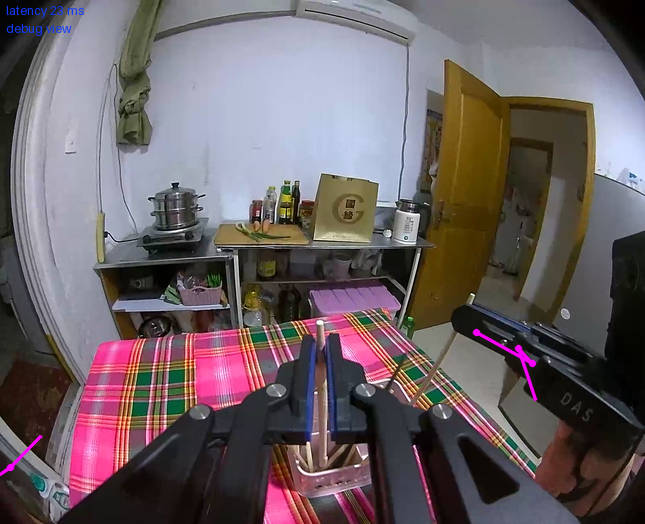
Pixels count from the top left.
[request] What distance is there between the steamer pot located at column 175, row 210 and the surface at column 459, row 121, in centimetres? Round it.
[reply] 170
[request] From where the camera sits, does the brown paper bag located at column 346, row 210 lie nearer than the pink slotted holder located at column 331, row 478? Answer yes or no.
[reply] no
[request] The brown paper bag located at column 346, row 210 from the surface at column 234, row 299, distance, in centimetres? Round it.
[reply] 69
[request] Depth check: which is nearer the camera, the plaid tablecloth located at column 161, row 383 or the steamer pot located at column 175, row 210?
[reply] plaid tablecloth
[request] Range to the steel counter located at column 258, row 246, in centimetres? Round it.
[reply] 107
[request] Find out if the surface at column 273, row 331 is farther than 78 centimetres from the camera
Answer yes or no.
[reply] no
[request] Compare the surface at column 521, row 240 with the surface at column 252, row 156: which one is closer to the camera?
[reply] surface at column 252, row 156
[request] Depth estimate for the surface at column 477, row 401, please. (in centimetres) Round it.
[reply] 115
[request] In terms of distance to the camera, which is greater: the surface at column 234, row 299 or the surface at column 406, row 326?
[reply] surface at column 406, row 326
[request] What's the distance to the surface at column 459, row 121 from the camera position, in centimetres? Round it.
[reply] 114
